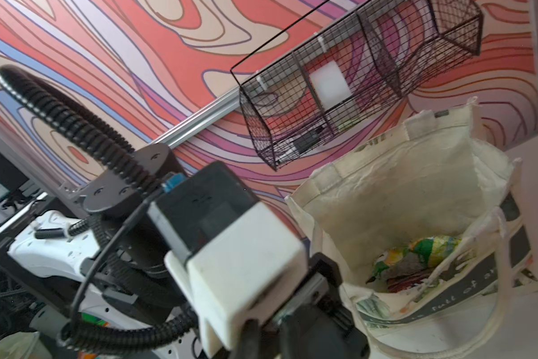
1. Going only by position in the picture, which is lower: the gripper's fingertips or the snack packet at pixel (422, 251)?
The gripper's fingertips.
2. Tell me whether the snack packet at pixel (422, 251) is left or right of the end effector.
Right.
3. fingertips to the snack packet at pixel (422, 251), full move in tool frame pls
Right: 0.231 m, down: 0.224 m, forward: 0.278 m.
